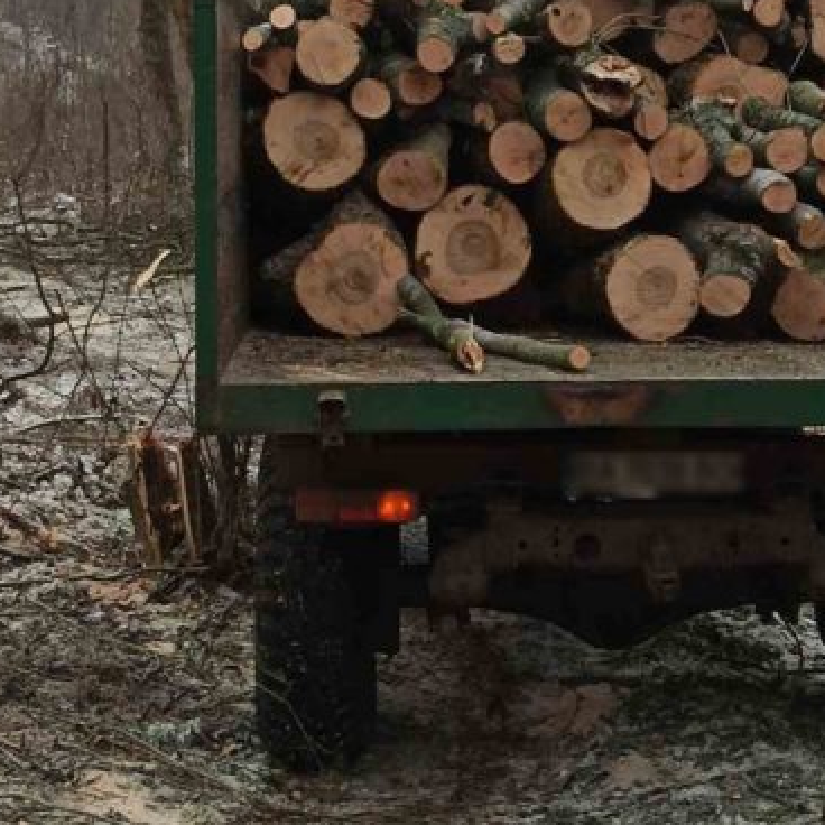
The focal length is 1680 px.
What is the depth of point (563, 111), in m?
4.938
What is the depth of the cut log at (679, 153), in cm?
505.1
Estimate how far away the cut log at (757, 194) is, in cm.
505.1
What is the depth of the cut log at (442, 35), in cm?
507.4
